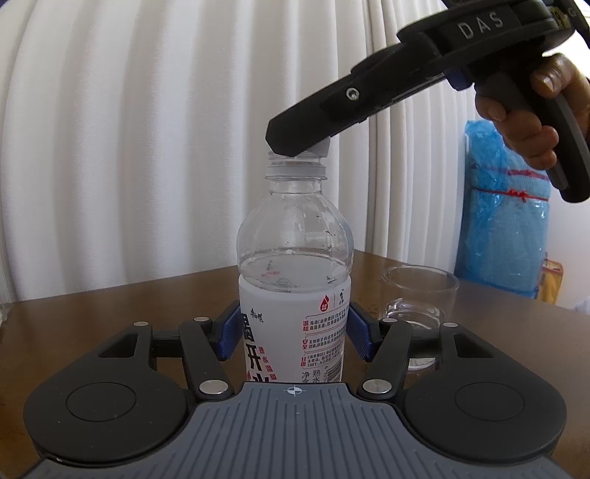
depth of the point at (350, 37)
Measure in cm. 61.5 cm
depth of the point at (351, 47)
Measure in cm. 62.4 cm
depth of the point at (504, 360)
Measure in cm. 6.2 cm
